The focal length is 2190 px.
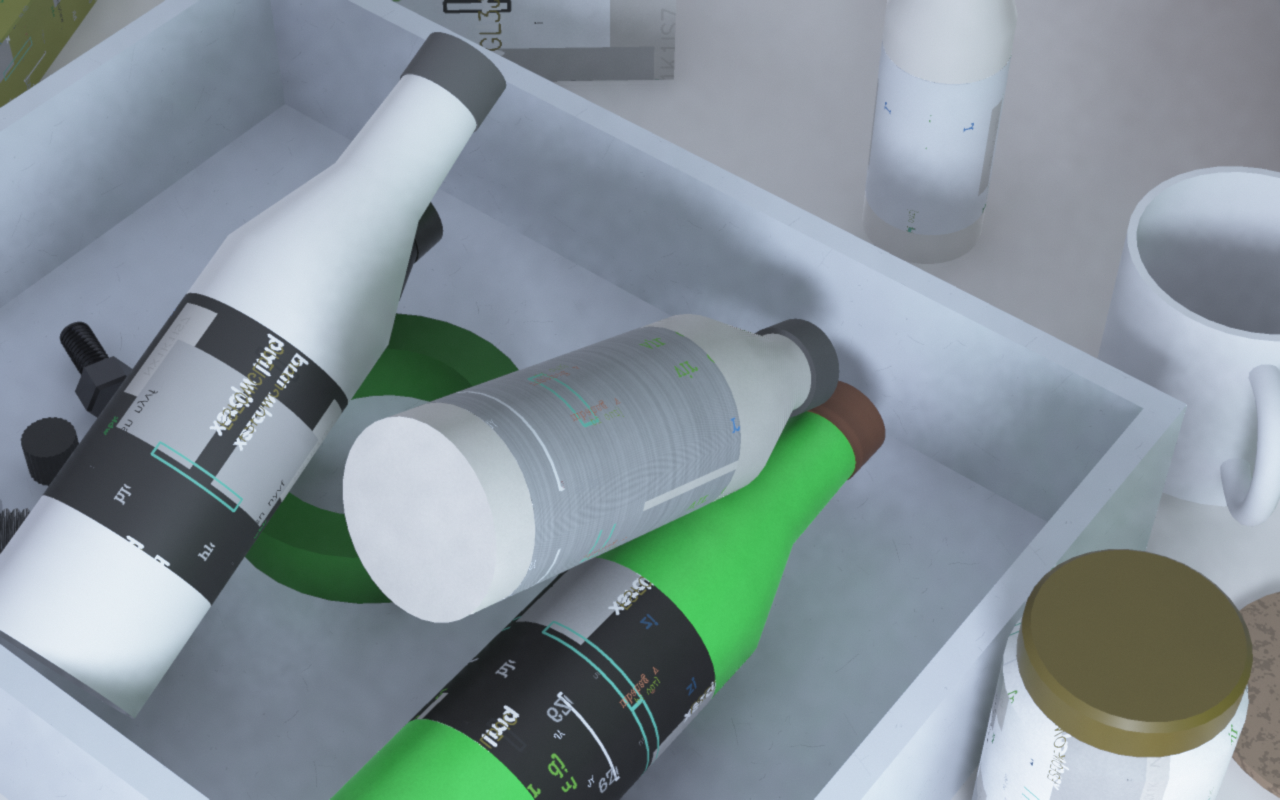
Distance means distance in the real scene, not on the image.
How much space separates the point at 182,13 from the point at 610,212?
0.178 metres

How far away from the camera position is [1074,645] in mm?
569

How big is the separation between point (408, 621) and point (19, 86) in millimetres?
318

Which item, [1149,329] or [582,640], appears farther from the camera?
[1149,329]

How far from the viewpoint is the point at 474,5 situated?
878 mm

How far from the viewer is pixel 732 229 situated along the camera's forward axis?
2.489ft

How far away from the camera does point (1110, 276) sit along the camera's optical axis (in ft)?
2.731

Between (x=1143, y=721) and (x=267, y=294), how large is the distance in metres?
0.282

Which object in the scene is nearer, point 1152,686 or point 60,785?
point 1152,686

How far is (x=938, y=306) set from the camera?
0.715m

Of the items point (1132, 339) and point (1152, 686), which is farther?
point (1132, 339)

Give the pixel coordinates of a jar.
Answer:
[1118, 685]

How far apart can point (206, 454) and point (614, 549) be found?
0.408ft

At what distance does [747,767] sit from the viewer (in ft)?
2.220

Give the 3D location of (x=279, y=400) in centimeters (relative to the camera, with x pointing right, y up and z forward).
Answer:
(-10.7, 0.0, 65.2)

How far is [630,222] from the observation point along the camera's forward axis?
79.3cm

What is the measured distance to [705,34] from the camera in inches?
36.66

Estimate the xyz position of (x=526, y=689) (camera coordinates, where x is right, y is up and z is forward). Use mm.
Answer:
(-32, -82, 623)
